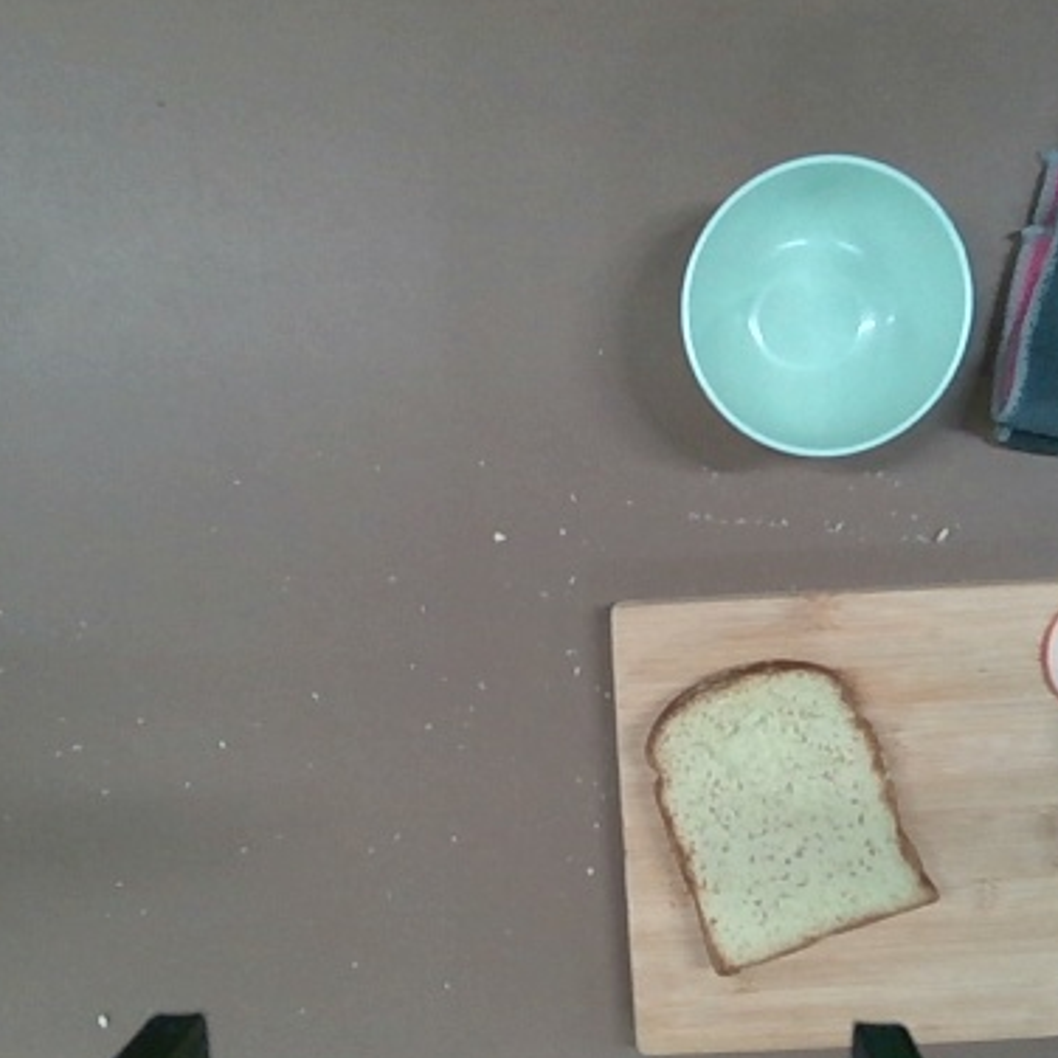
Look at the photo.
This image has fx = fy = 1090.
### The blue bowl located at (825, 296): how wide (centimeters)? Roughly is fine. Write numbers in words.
Twelve centimetres.

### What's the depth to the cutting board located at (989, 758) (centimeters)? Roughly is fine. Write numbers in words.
Fifty-three centimetres.

